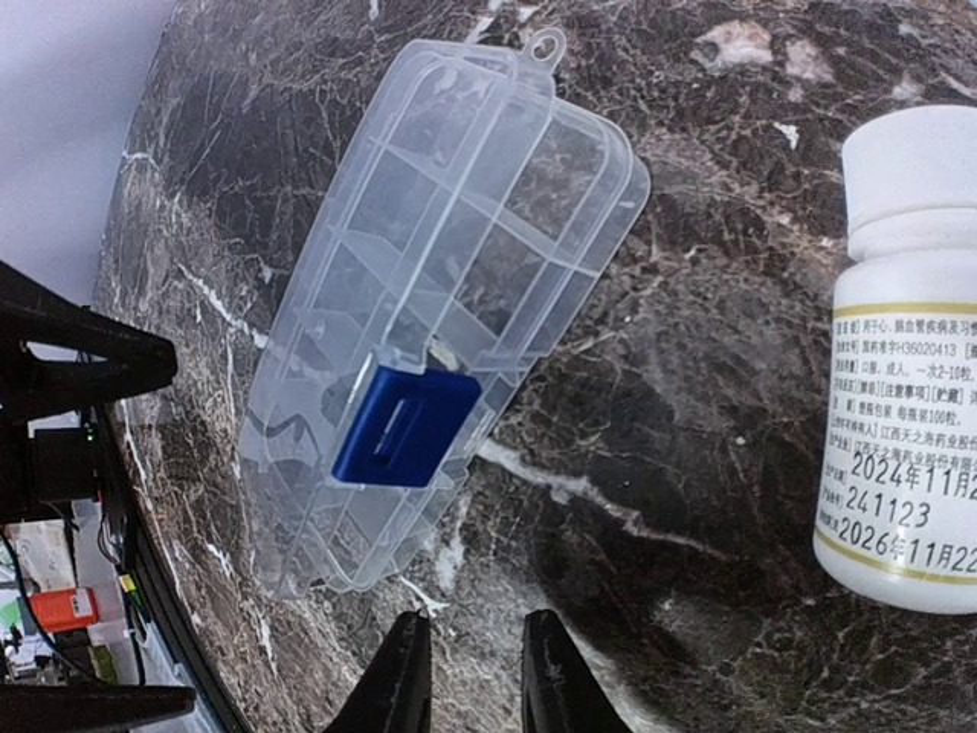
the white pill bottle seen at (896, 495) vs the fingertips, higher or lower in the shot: Higher.
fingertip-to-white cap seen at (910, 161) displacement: 5.1 cm to the right, 9.0 cm up and 1.2 cm back.
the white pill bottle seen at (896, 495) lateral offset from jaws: 4.6 cm to the right.
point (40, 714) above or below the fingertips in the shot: Below.
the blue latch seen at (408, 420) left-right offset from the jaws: 1.2 cm to the left.
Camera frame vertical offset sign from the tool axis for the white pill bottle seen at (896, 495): Up.
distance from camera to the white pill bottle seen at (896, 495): 4.3 cm.
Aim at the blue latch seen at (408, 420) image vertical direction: Up.
